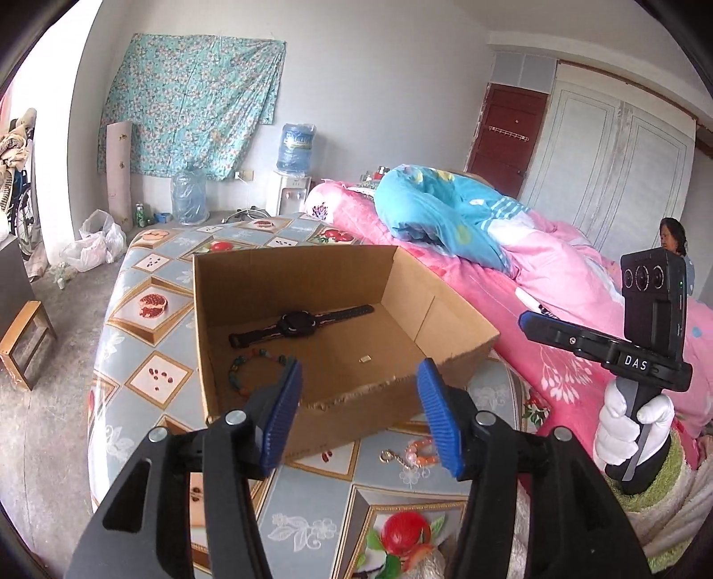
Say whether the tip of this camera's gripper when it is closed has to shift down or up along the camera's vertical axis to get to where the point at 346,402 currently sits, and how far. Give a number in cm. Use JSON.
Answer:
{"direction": "down", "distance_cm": 4.0}

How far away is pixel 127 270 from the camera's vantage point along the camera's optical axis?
15.53 inches

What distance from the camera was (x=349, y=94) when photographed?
182.0 centimetres

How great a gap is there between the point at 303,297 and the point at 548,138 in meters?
2.94

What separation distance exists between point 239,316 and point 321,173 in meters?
2.15

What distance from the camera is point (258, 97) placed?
1.53 m

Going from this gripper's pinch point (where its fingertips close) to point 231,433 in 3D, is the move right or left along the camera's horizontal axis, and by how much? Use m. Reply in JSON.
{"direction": "left", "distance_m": 0.036}

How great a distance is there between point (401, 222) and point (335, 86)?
1929 millimetres

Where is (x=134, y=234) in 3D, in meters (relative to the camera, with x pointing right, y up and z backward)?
(-1.540, 0.455, -1.392)

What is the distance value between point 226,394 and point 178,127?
6.775ft

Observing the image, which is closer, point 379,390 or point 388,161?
point 379,390

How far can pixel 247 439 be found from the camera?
69mm

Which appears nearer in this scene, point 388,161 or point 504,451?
point 504,451

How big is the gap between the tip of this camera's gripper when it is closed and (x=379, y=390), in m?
0.08

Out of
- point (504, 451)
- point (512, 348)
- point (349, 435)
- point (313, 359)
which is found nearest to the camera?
point (504, 451)

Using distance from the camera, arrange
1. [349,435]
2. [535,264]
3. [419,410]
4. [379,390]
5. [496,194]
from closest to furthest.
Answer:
[379,390] → [349,435] → [419,410] → [535,264] → [496,194]

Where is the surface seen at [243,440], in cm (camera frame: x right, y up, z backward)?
(-3.4, -4.2, -6.9)

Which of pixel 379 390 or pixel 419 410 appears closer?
pixel 379 390

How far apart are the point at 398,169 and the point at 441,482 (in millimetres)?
766

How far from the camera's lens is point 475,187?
34.18 inches

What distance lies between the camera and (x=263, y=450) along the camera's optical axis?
66 mm

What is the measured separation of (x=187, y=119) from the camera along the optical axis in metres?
1.36

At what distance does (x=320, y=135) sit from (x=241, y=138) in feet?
2.14

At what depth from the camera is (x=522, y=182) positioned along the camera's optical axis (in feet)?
7.46

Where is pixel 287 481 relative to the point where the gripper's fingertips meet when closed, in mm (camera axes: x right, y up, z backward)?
(-66, -137, -83)

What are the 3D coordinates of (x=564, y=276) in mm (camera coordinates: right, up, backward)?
(496, 57, -516)

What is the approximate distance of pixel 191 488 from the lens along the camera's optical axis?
0.567 feet
